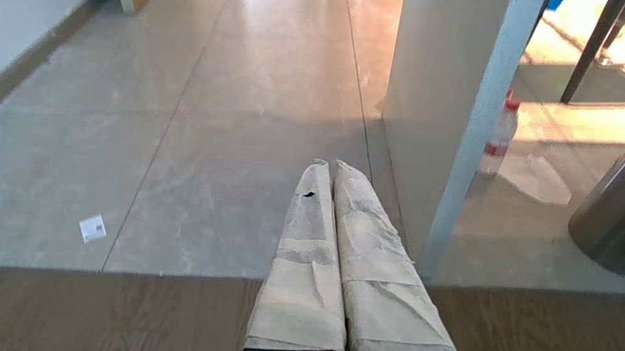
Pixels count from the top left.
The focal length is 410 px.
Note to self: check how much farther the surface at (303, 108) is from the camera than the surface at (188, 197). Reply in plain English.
Looks like 13.2 inches.
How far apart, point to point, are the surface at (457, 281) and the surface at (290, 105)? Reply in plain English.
My estimate is 30.8 inches.
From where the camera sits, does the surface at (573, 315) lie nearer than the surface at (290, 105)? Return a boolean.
True
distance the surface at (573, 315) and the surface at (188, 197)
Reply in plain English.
About 35.6 inches apart.
